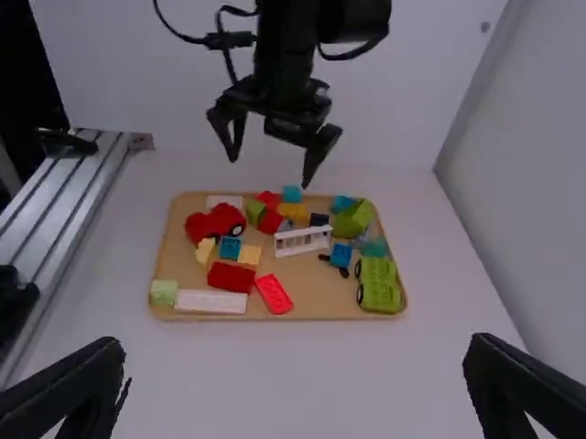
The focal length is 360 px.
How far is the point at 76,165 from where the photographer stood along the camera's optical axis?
0.642 meters

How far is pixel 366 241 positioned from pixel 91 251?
0.440 meters

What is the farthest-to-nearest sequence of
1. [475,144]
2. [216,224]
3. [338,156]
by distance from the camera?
[338,156] > [475,144] > [216,224]

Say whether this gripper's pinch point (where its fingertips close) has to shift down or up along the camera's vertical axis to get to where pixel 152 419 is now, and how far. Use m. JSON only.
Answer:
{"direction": "down", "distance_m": 0.184}

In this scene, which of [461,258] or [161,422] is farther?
[461,258]

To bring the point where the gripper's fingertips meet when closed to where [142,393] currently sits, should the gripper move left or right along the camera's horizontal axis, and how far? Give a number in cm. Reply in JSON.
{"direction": "left", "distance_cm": 17.8}

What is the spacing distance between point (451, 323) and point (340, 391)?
0.211 meters

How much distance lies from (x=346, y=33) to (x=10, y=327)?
0.481m

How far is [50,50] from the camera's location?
2.051ft

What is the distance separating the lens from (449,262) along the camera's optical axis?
62.7cm

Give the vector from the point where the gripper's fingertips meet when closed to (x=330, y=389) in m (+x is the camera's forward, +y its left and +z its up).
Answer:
(0.350, -0.044, -0.171)

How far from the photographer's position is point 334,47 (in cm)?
64.2

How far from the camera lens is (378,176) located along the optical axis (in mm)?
790

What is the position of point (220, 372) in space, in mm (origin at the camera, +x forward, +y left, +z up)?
(443, 92, -185)

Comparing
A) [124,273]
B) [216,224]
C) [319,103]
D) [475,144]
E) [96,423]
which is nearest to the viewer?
[96,423]

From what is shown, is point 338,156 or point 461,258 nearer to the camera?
point 461,258

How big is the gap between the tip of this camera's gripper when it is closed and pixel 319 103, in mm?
331

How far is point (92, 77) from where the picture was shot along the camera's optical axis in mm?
659

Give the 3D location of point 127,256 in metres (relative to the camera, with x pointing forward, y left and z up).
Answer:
(0.554, 0.258, -0.051)

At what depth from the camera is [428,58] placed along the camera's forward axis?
660 millimetres

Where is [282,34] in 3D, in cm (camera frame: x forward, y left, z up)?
(31.0, 1.0, 16.5)

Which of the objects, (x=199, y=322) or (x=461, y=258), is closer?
(x=199, y=322)

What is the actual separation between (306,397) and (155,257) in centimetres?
30.8

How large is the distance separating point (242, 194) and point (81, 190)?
271 mm

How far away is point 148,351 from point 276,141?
48.3 cm

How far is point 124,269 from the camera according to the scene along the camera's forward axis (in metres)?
0.537

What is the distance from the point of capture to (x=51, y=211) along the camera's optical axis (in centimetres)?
55.5
